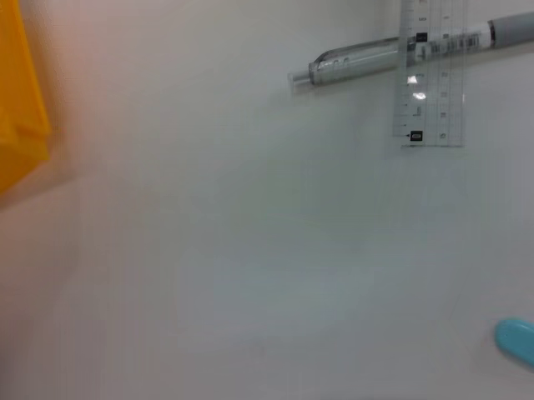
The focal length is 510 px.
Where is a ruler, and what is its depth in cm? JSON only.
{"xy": [429, 99], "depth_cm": 23.3}
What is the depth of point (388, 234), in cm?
23.6
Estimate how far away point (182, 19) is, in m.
0.288
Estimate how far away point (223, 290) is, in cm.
25.1
